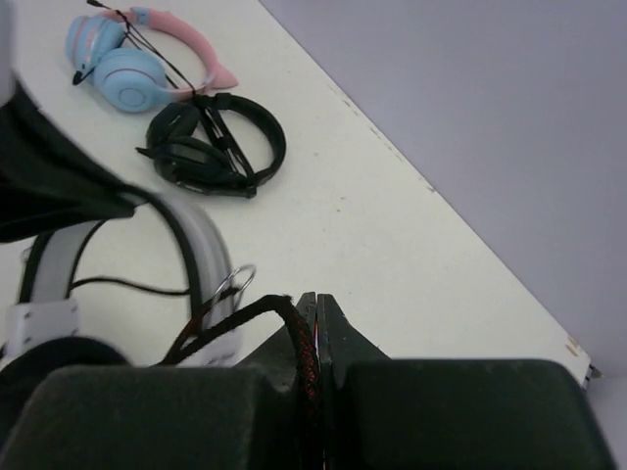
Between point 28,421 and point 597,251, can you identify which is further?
point 597,251

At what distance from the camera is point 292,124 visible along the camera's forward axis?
25.95 inches

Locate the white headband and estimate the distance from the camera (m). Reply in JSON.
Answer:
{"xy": [201, 245], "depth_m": 0.215}

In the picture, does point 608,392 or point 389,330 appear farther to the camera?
point 608,392

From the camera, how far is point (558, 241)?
0.642m

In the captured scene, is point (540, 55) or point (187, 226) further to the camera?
point (540, 55)

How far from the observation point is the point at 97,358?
10.61 inches

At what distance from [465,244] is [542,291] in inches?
6.76

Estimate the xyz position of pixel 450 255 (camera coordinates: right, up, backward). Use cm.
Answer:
(23.5, -3.1, -68.6)

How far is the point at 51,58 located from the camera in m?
0.532

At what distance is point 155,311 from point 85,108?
302mm

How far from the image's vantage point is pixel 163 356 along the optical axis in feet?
1.458

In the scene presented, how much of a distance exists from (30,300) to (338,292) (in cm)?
38.7

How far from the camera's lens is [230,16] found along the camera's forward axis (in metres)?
0.700

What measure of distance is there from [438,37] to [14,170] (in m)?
0.591

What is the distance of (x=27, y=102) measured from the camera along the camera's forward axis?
0.581ft

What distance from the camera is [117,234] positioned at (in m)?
0.477

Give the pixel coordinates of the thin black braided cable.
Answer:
[245, 318]

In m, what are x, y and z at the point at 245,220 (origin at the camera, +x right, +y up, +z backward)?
(-0.105, 0.024, -0.554)
